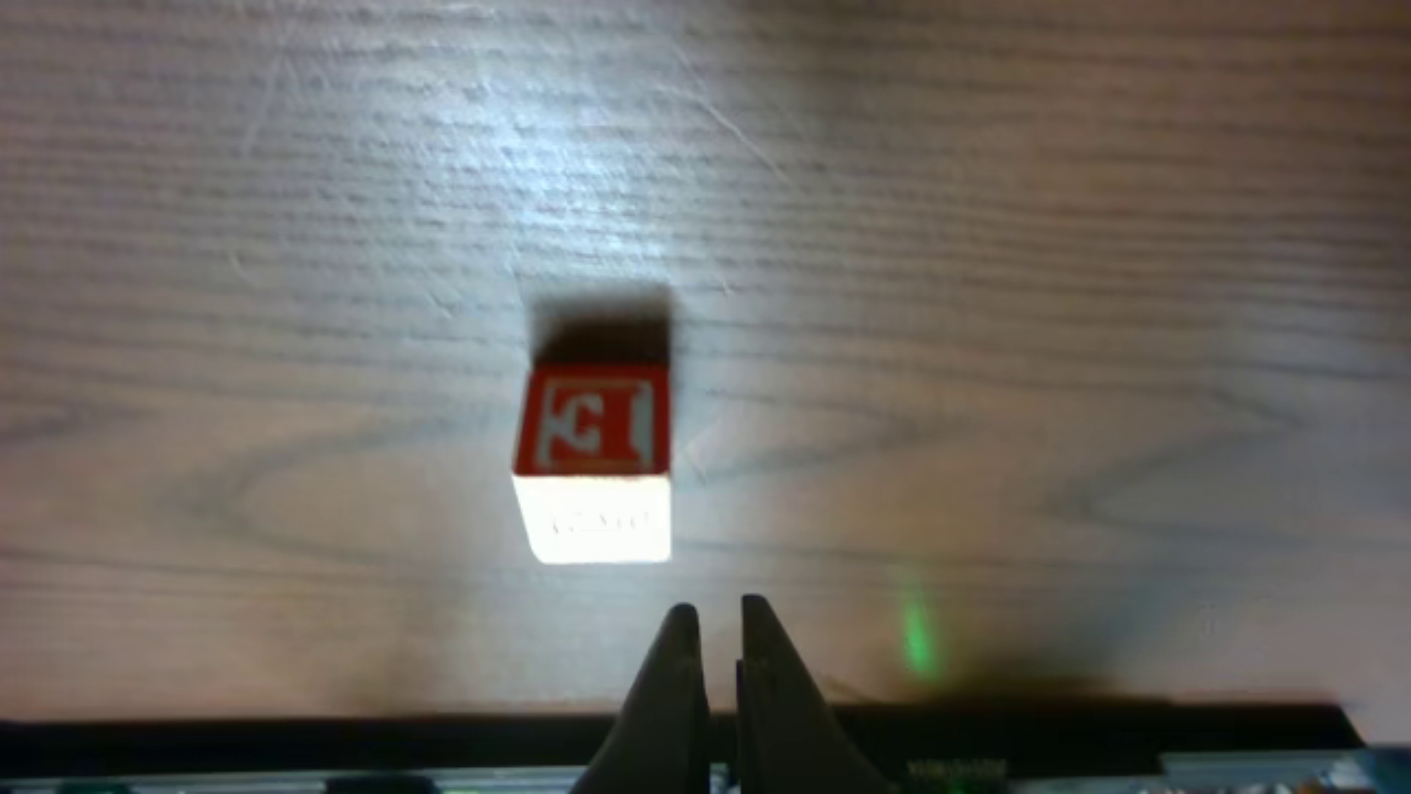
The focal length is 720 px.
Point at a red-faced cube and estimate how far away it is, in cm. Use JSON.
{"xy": [596, 422], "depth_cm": 14.3}
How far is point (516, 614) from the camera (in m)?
0.238
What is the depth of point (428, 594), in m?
0.226
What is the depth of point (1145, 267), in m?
0.140
